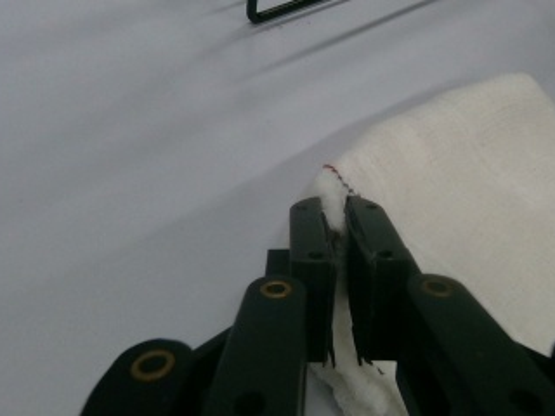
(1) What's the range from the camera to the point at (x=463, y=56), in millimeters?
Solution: approx. 188 mm
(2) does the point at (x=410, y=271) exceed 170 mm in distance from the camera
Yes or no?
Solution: no
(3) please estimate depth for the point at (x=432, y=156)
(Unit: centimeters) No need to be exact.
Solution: approx. 12 cm
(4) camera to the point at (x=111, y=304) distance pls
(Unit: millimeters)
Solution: approx. 115 mm
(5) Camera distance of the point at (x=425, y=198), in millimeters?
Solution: approx. 112 mm
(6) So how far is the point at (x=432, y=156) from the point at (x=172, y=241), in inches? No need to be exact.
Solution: approx. 4 in
